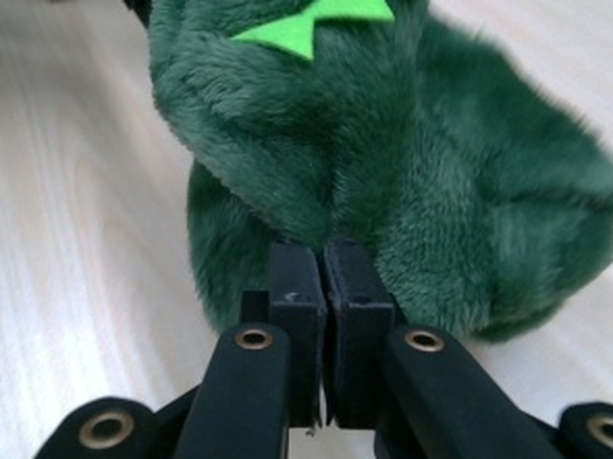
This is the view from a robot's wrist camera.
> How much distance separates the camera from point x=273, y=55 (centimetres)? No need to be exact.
11 cm
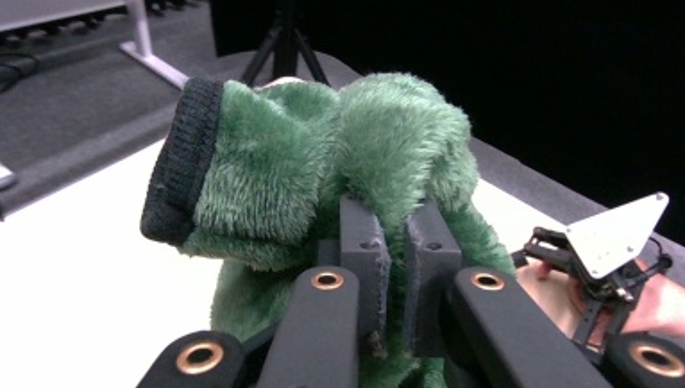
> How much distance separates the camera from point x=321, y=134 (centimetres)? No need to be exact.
11 cm
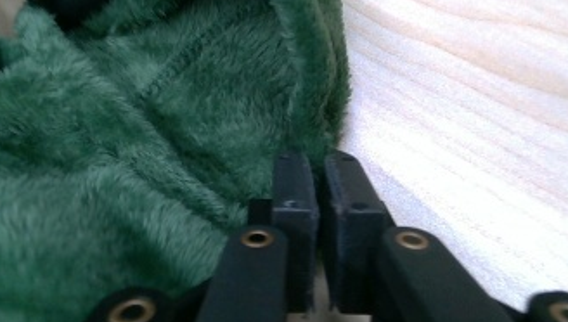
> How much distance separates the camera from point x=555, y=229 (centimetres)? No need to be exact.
10 cm
